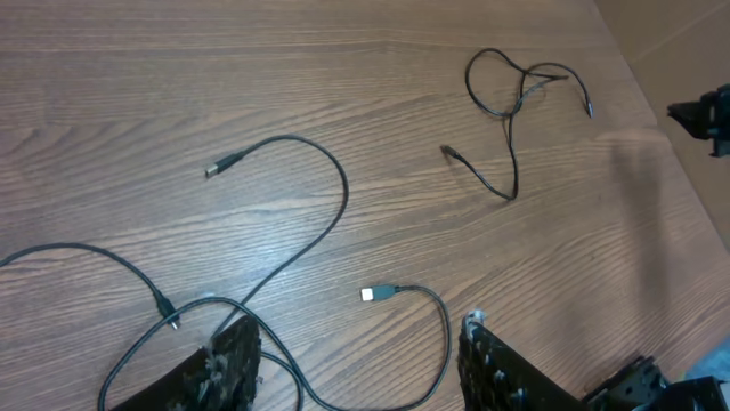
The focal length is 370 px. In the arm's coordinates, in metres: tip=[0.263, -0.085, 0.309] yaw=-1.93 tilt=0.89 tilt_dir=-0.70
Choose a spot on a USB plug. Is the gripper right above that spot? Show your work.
USB plug: at (380, 293)
Where the gripper would land: (241, 344)
Gap right in the image ≈ 0.150 m
Gap up in the image ≈ 0.058 m
Image right, in the arm's axes = (cos(yaw), sin(yaw)) = (cos(-1.93), sin(-1.93)) = (-0.352, -0.936)
Image up, in the arm's axes = (-sin(yaw), cos(yaw)) = (0.936, -0.352)
Move = gap right × image right + gap up × image up = 0.150 × (-0.352, -0.936) + 0.058 × (0.936, -0.352) = (0.001, -0.161) m
Target = tip + move = (0.263, -0.085) + (0.001, -0.161) = (0.264, -0.246) m
Distance to move = √(0.001² + (-0.161)²) = 0.161 m
Lined up (within 0.02 m)? 0.161 ≥ 0.02, so no
